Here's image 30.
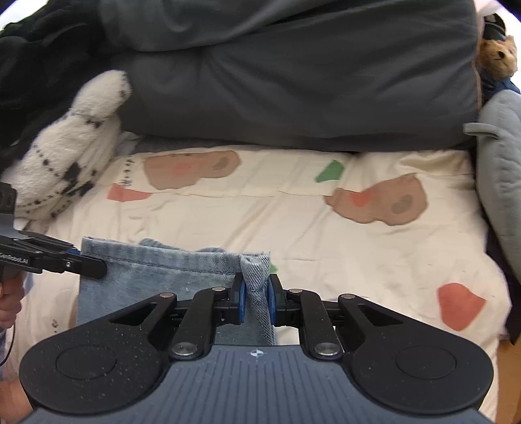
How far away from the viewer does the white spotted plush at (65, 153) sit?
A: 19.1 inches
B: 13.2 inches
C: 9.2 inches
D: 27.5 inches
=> B
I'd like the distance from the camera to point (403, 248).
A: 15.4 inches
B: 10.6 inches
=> B
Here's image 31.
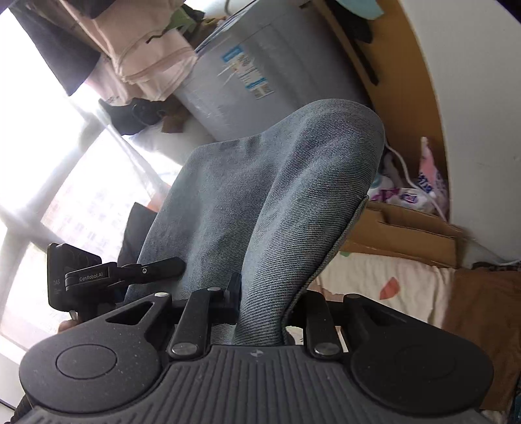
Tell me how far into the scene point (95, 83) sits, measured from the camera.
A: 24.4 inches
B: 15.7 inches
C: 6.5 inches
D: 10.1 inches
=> A
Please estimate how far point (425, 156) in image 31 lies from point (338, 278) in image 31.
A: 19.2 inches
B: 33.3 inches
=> A
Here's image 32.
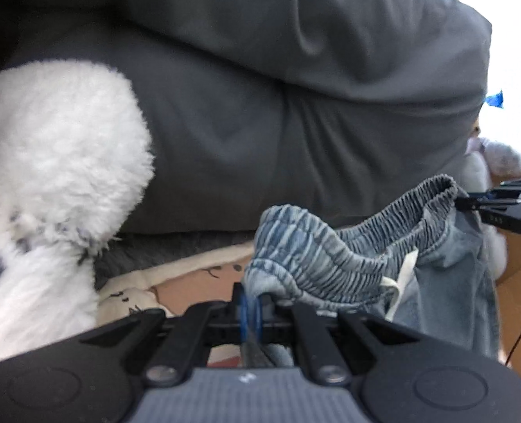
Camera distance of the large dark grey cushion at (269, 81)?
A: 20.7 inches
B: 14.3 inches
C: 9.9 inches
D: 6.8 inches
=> C
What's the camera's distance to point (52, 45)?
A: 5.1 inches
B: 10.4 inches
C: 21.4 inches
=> A
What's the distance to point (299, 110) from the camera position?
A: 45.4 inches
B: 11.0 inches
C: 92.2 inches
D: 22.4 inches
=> B
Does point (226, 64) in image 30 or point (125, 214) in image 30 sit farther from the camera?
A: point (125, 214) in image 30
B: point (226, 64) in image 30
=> A
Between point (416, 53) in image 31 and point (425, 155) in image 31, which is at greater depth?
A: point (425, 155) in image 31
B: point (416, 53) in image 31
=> A
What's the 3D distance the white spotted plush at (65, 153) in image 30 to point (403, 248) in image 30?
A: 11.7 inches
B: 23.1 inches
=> B
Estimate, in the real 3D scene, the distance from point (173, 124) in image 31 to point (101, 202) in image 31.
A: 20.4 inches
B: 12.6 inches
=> A
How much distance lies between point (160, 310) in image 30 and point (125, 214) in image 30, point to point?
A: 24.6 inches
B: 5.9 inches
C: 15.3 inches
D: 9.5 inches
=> C
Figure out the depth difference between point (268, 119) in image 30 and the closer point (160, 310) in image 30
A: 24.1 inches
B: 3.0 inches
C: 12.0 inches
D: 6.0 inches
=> C
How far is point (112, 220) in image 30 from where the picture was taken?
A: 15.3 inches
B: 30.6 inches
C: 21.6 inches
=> A
